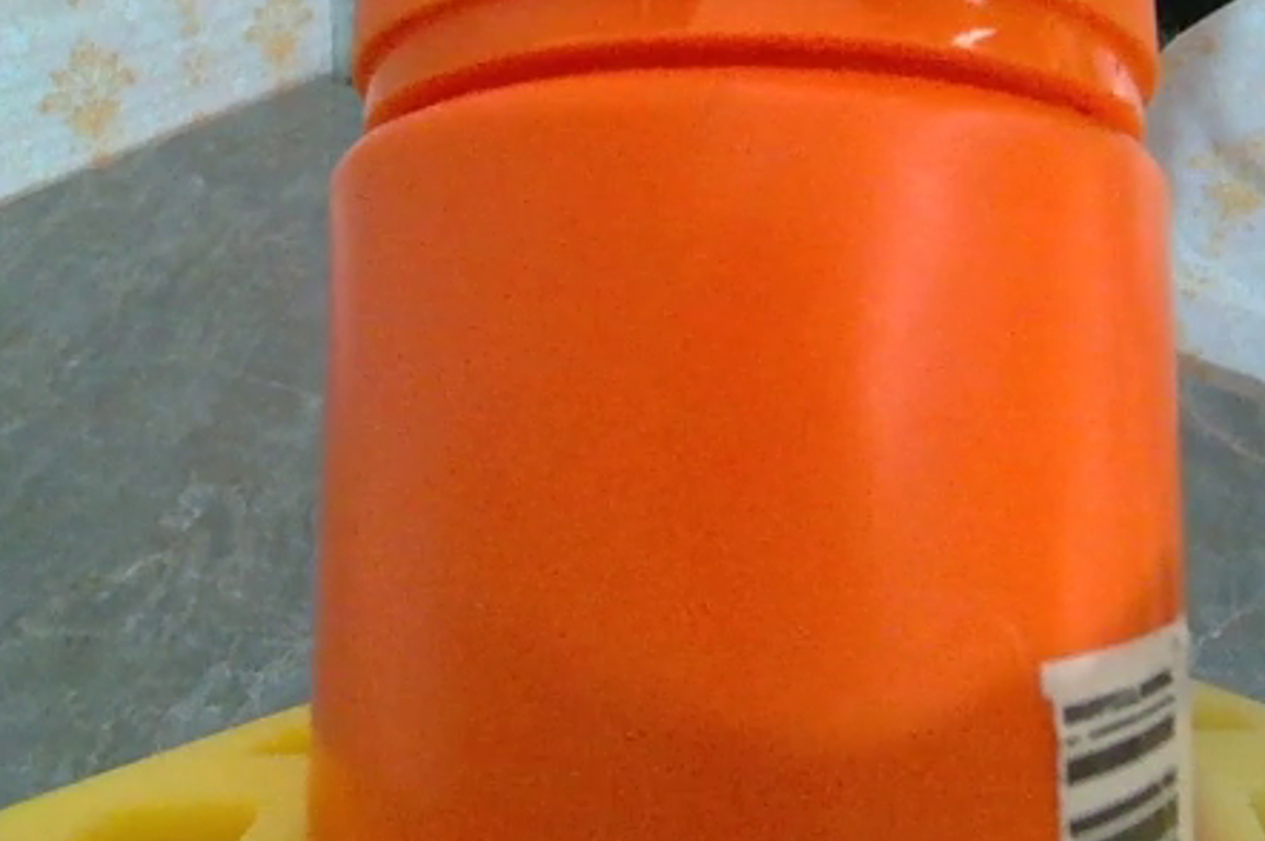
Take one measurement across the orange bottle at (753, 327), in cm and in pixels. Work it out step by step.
Actual span ≈ 4.4 cm
Opposite edges: (333, 327), (1169, 327)
Apparent span = 1169 - 333 = 836 px
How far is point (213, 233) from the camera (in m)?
0.55
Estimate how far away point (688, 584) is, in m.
0.05
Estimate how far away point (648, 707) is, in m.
0.05
